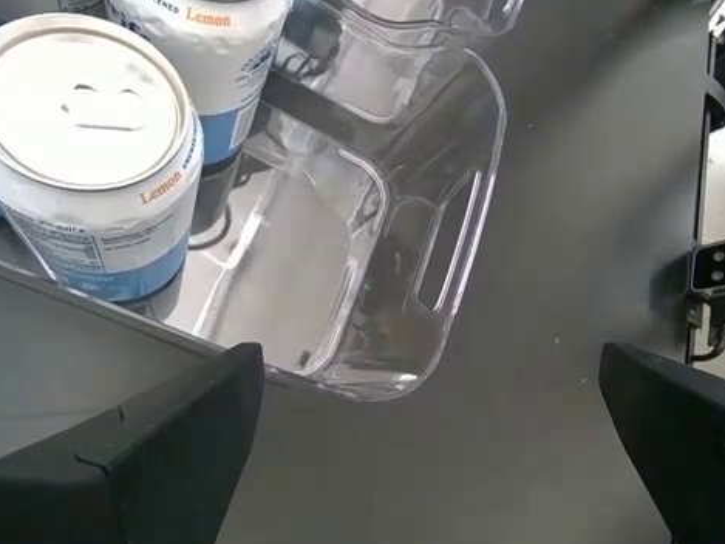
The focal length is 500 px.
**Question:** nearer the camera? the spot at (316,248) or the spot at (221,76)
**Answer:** Comparing the spot at (316,248) and the spot at (221,76), the smaller distance from the camera belongs to the spot at (221,76).

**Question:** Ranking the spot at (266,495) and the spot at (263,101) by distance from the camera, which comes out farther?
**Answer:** Between the spot at (266,495) and the spot at (263,101), the object deeper in the scene is the spot at (263,101).

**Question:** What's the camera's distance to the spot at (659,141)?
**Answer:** The range from the camera to the spot at (659,141) is 440 mm.

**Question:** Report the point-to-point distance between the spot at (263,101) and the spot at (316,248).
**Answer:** Measured point to point, the spot at (263,101) and the spot at (316,248) are 95 mm apart.

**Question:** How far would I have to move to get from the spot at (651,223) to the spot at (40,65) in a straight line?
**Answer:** The spot at (651,223) and the spot at (40,65) sit about 426 mm from each other.

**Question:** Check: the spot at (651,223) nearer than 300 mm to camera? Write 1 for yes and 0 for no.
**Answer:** 0

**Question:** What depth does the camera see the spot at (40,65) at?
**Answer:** The range from the camera to the spot at (40,65) is 145 mm.

